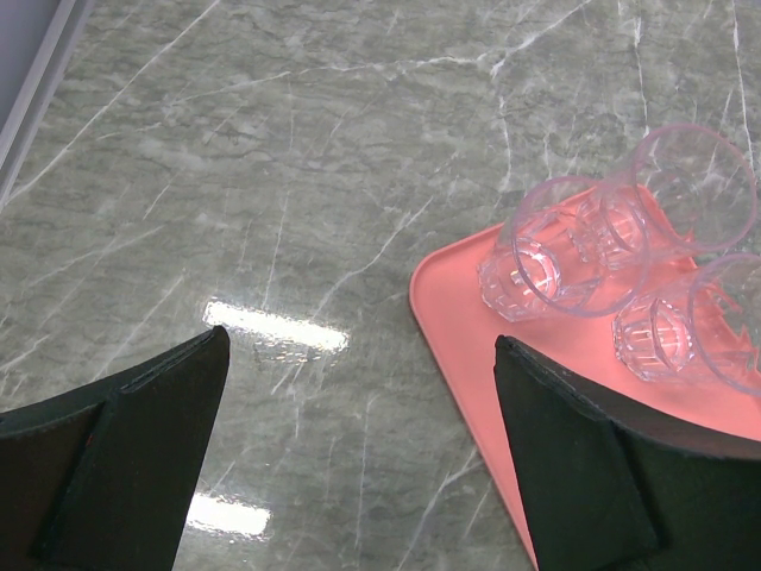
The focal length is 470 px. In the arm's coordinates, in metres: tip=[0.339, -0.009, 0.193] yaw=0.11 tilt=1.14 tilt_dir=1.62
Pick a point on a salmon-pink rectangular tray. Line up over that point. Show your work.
Salmon-pink rectangular tray: pixel (460, 327)
Where the gripper would land: (334, 378)
Offset right in the picture ≈ 0.089 m
Offset up in the picture ≈ 0.037 m
Picture right, in the arm's axes = (cos(yaw), sin(yaw)) = (cos(0.11), sin(0.11)) = (0.994, 0.110)
Picture up, in the arm's axes = (-sin(yaw), cos(yaw)) = (-0.110, 0.994)
Move = offset right × picture right + offset up × picture up = 0.089 × (0.994, 0.110) + 0.037 × (-0.110, 0.994) = (0.084, 0.047) m
New position = tip + move = (0.339, -0.009) + (0.084, 0.047) = (0.423, 0.038) m
Length of the move = √(0.084² + 0.047²) = 0.096 m
Lined up to begin with (within 0.02 m)? 0.096 ≥ 0.02, so no
